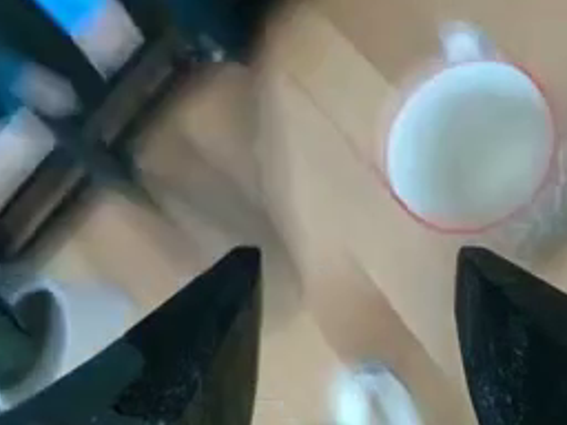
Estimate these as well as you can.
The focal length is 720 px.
Can you tell me which is farther away, the point at (521, 302) or the point at (375, 335)? Answer in a sentence.
=> Of the point at (521, 302) and the point at (375, 335), the more remote from the camera is the point at (375, 335).
Report the point-to-point distance between the point at (523, 355) and the point at (375, 335). Answer in a sentence.
=> The Euclidean distance from the point at (523, 355) to the point at (375, 335) measures 13.5 inches.
Distance of the point at (140, 211) from the lens? Answer in a sentence.
=> From the viewpoint of this photo, the point at (140, 211) is 21.1 inches away.
How much deeper does the point at (49, 224) sit in the image than the point at (563, 83)? Answer in a sentence.
=> The additional distance from the camera to the point at (49, 224), beyond the point at (563, 83), is 7.7 inches.
What depth would a depth sensor at the camera report for the point at (472, 7)? Answer in a sentence.
=> The point at (472, 7) lies at roughly 16.8 inches from the camera.
